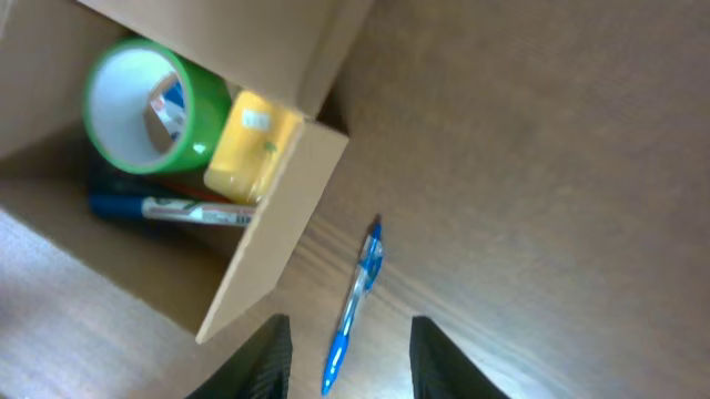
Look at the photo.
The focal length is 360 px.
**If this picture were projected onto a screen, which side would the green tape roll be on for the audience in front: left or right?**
left

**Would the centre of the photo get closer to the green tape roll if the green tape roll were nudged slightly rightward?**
yes

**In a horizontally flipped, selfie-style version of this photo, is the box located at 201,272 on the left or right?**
right

